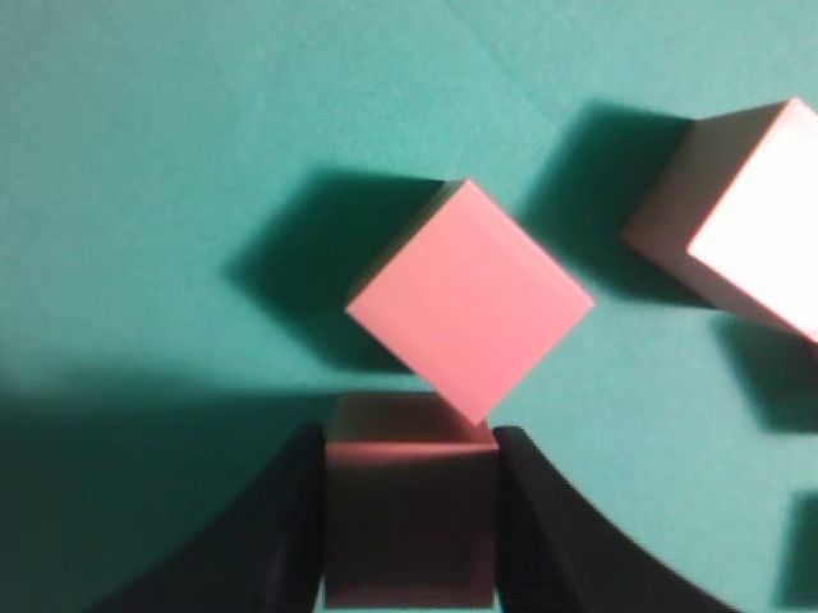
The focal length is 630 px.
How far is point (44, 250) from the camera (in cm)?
12.9
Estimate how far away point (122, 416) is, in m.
0.134
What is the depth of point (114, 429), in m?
0.135
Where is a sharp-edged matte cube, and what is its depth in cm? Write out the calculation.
Position in the image: (464, 299)
Edge pixels: (405, 362), (527, 237)
Span in pixels = √((527 − 405)² + (362 − 237)²) = 175 px
Real span ≈ 3.0 cm
Depth = focal length × real span ÷ span in pixels = 630 × 3.0 ÷ 175 = 10.8 cm
